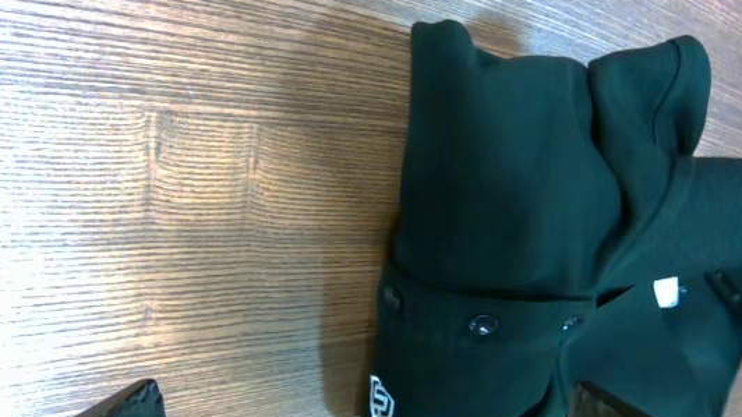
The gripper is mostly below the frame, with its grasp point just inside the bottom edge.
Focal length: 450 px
Looking down from my wrist, is the clothes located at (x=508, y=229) off to my left?
Answer:
No
How far ahead of the fingertips is the small white logo, measured along the gripper's pointing direction? I need it in inches. A rough figure will do.
Answer:
4
How far into the scene is the clothes, counting from the camera? I need it in inches. A rough figure will do.
Answer:
7
